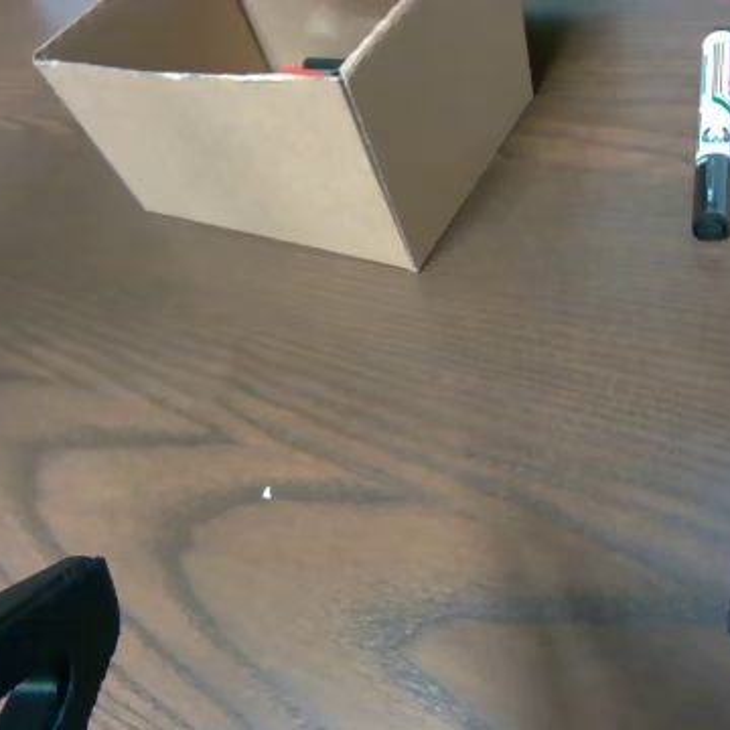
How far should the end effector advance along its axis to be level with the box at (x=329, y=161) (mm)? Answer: 198 mm
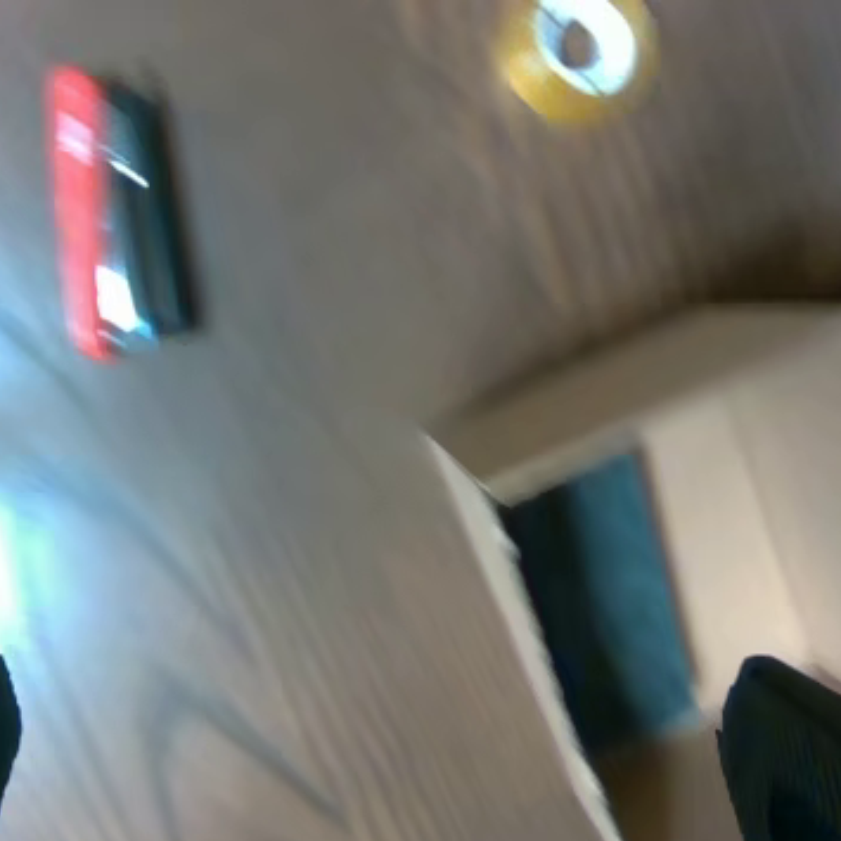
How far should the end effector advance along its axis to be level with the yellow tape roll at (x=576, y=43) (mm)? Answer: 263 mm
